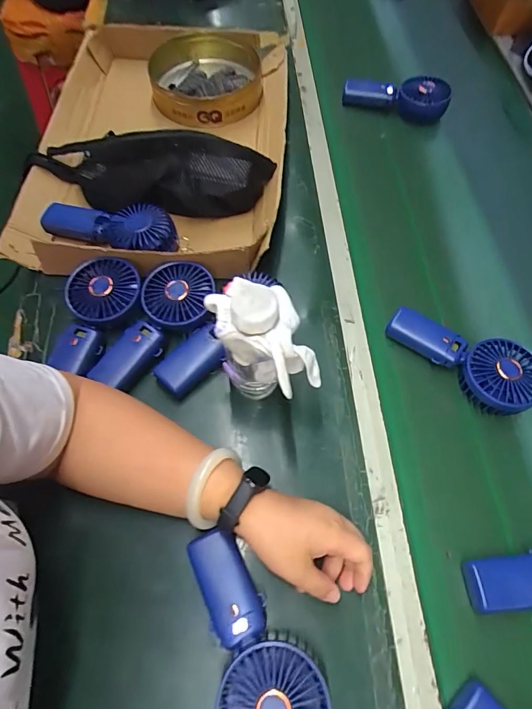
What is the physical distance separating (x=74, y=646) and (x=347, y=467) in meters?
0.300

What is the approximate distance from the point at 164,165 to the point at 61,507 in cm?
42.3

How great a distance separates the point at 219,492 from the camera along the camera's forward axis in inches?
14.87

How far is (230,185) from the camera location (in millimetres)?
558

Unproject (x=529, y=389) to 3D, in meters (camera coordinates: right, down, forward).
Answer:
(0.296, 0.039, 0.463)

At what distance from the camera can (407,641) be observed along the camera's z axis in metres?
0.376

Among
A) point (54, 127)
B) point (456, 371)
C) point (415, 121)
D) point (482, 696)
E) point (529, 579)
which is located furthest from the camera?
point (54, 127)

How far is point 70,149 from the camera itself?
1.916ft

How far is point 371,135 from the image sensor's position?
708mm

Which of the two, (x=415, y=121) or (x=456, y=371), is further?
(x=415, y=121)

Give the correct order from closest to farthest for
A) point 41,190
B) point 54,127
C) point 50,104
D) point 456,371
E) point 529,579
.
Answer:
1. point 529,579
2. point 456,371
3. point 41,190
4. point 54,127
5. point 50,104

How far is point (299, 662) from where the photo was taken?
13.78 inches

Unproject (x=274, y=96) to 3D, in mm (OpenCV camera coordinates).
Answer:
(14, -454, 727)

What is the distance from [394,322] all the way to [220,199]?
0.929 feet

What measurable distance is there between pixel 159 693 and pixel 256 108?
2.576 feet

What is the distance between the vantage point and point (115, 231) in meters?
0.527

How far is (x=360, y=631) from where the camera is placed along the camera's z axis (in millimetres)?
377

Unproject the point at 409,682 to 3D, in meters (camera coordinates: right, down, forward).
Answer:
(0.126, 0.289, 0.363)

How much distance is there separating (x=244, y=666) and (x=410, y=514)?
253 millimetres

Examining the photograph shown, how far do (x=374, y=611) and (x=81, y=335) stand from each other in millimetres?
414

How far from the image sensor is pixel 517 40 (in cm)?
83.1

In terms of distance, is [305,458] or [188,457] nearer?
[188,457]
